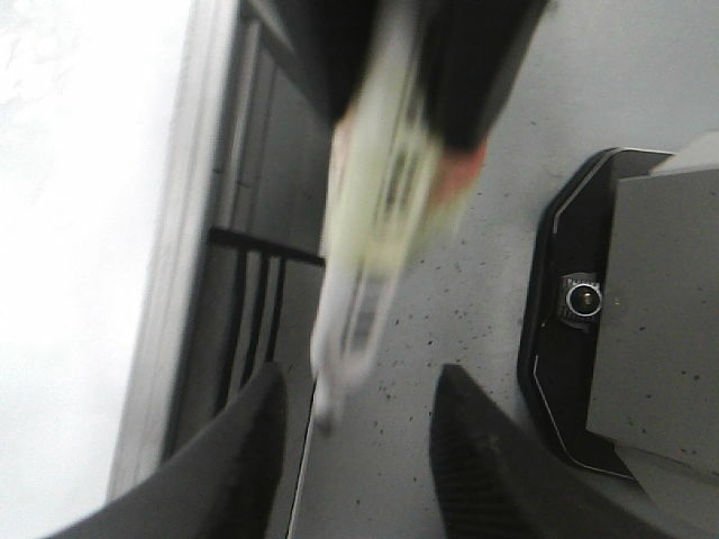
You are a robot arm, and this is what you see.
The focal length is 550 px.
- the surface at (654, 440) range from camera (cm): 63.5
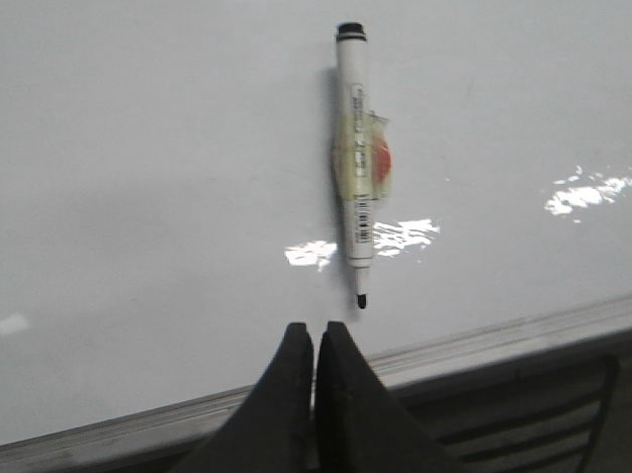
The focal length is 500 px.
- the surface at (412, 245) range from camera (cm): 26.7
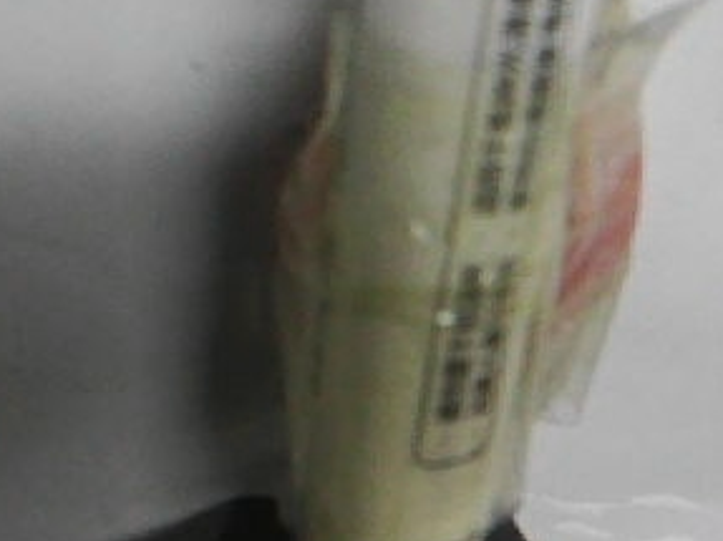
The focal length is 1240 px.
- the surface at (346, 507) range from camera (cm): 9.3
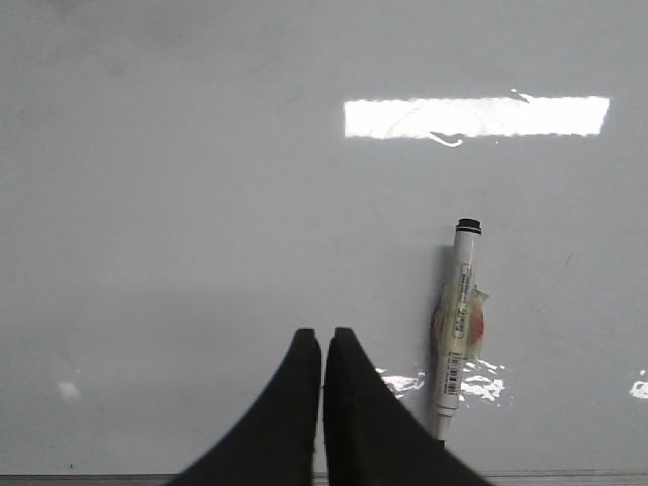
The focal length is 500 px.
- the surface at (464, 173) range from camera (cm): 33.5
